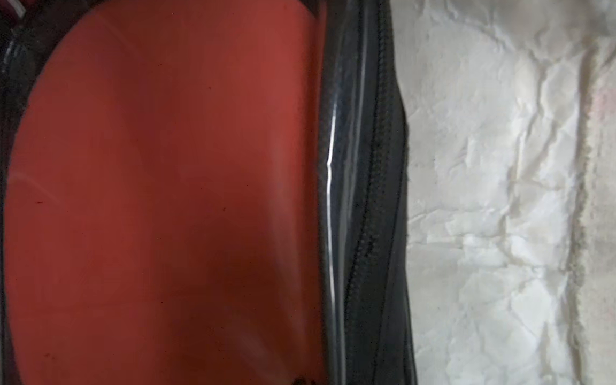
What is the depth value of the point at column 329, row 63? In meters, please. A rough figure will do. 0.08 m
How far into the scene is the point at column 120, row 182, counting from the camera? In meters, please. A rough figure will do. 0.11 m
In this image, which is closer: the point at column 128, row 252 or the point at column 338, row 182? The point at column 338, row 182
Identify the one closer to the camera: the point at column 73, row 146 or the point at column 198, row 0. The point at column 198, row 0
